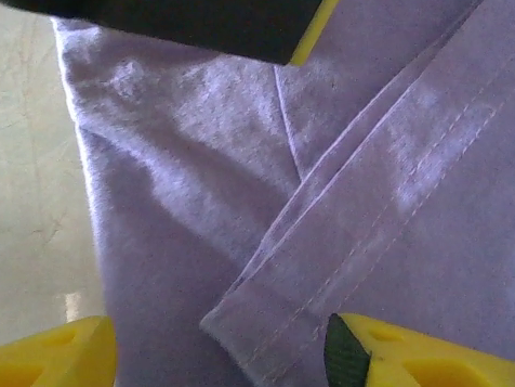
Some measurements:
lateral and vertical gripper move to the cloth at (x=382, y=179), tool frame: Right: 4 centimeters, then up: 2 centimeters.
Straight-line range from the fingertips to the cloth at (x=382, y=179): 6 centimeters.
